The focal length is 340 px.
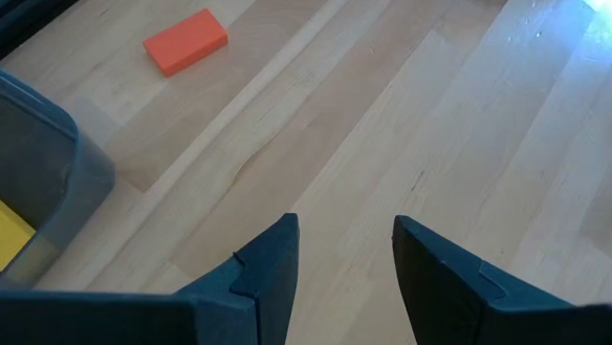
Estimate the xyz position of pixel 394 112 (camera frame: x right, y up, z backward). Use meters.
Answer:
(0.081, 0.055, -0.309)

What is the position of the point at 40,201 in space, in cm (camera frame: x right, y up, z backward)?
(-18.9, -2.1, -24.3)

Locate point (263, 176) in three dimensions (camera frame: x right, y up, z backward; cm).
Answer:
(-3.4, -0.3, -27.7)

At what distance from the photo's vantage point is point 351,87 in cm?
30.6

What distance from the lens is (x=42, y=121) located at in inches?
9.99

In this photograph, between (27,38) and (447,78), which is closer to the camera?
(27,38)

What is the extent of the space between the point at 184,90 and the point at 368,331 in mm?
244

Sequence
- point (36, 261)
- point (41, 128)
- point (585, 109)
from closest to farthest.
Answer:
point (36, 261)
point (41, 128)
point (585, 109)

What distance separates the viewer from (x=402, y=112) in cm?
31.1

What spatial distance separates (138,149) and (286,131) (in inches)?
4.58

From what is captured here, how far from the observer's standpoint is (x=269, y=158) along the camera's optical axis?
28.0cm

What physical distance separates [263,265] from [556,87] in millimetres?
407

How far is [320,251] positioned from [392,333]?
0.290 ft

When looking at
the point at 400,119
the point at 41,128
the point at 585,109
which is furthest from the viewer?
the point at 585,109

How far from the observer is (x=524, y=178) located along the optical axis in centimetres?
32.1

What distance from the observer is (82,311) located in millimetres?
36

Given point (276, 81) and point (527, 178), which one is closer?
point (276, 81)

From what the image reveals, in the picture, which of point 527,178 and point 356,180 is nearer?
point 356,180

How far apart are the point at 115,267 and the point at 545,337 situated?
0.873 ft

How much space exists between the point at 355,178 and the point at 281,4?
0.172 m

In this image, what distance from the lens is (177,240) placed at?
256 mm

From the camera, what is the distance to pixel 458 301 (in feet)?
0.207

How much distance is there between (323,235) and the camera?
276 millimetres
